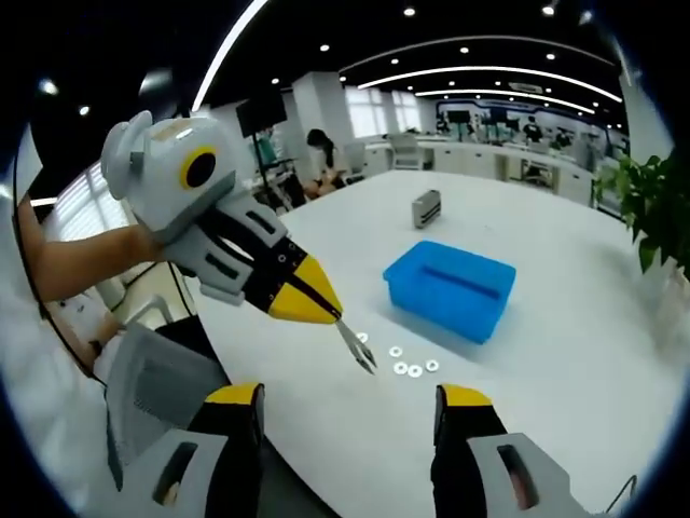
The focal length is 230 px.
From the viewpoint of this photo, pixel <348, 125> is 389.7 cm away.
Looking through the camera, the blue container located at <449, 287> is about 33.7 cm away.
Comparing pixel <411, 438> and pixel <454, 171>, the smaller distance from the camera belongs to pixel <411, 438>.
